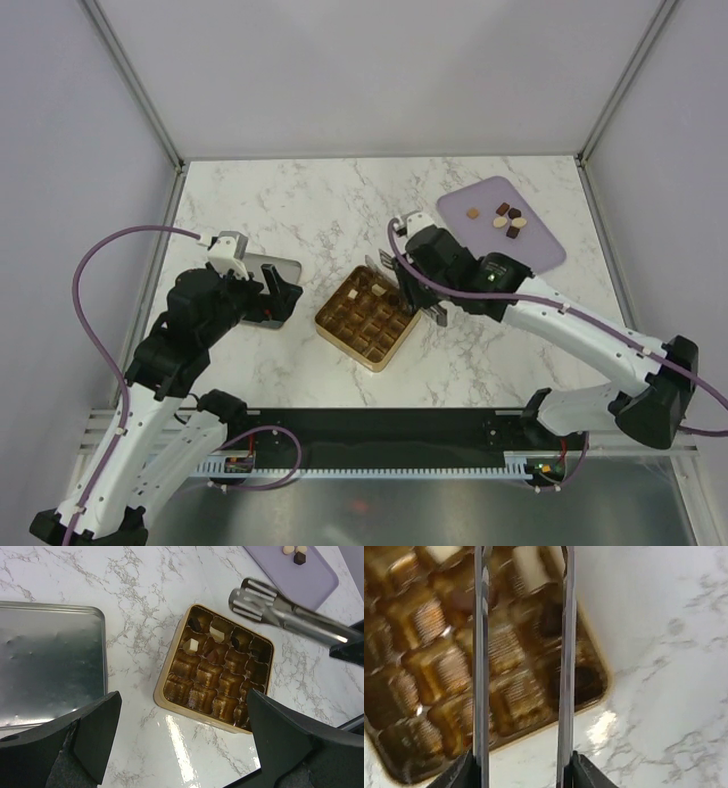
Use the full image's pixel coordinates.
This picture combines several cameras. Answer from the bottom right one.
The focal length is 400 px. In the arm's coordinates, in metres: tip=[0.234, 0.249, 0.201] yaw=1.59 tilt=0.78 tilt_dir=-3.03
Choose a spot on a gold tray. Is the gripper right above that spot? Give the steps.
Gold tray: pixel (395, 695)
Where the gripper would land: (541, 718)
Offset right in the image ≈ -0.118 m
Offset up in the image ≈ 0.014 m
Image right, in the arm's axes = (cos(yaw), sin(yaw)) = (cos(1.59), sin(1.59)) = (-0.019, 1.000)
Image up, in the arm's axes = (-sin(yaw), cos(yaw)) = (-1.000, -0.019)
Move = offset right · image right + offset up · image up = -0.118 · (-0.019, 1.000) + 0.014 · (-1.000, -0.019) = (-0.012, -0.118) m
Goal = tip + move = (0.234, 0.249) + (-0.012, -0.118) = (0.222, 0.131) m
Distance to move = √((-0.012)² + (-0.118)²) = 0.119 m
Lined up (within 0.02 m)? 0.119 ≥ 0.02, so no
